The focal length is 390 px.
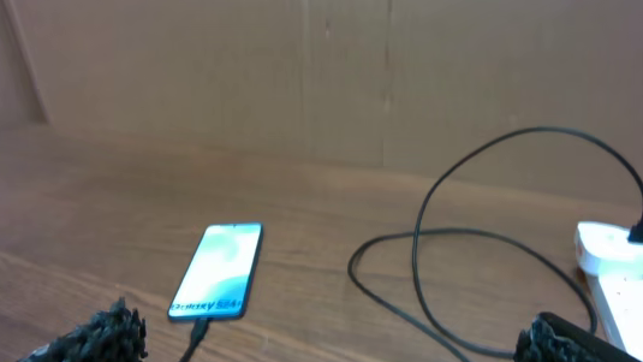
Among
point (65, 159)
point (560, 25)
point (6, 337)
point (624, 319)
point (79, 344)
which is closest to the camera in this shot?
point (79, 344)

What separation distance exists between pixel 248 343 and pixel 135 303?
0.138 metres

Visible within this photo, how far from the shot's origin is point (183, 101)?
2.566 ft

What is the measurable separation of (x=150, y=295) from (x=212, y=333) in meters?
0.095

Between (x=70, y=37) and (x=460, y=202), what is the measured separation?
2.751 feet

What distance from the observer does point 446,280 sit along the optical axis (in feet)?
1.357

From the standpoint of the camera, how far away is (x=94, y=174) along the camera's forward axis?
702mm

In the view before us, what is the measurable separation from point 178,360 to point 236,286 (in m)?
0.089

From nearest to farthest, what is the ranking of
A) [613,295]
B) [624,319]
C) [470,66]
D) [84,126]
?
1. [624,319]
2. [613,295]
3. [470,66]
4. [84,126]

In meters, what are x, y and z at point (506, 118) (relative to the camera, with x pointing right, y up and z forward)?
(0.273, 0.092, 0.562)

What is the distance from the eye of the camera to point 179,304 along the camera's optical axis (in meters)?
0.395

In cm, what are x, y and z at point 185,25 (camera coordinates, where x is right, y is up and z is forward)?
(-24.1, 27.7, 71.2)

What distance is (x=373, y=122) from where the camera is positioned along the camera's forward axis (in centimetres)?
64.6

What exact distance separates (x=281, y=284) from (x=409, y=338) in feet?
0.484

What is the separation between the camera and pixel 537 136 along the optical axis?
1.822 feet

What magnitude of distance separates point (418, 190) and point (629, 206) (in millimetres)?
298

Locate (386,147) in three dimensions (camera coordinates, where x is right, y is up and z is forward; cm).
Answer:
(11.0, 5.6, 65.3)

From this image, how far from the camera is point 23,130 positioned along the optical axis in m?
0.946

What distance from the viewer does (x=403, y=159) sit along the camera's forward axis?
650 millimetres

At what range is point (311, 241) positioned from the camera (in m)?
0.493

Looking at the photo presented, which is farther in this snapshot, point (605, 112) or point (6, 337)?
point (605, 112)

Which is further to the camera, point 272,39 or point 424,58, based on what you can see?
point 272,39

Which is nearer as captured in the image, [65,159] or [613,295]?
[613,295]
